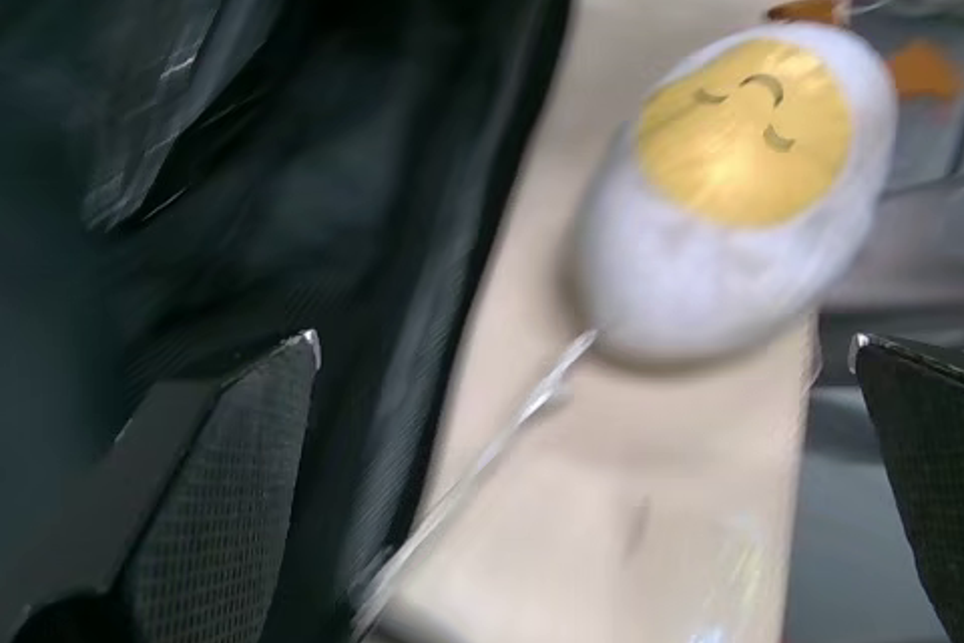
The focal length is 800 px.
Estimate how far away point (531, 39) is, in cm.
21.5
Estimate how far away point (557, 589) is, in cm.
16.8
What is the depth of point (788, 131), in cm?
18.4
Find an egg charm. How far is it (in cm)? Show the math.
Position in the image: (732, 201)
Edges: (639, 117), (834, 278)
Apparent size = √((834 − 639)² + (278 − 117)²) = 253 px
Real size ≈ 5.9 cm
Distance from the camera = focal length × real size / apparent size = 800 × 5.9 / 253 = 18.7 cm
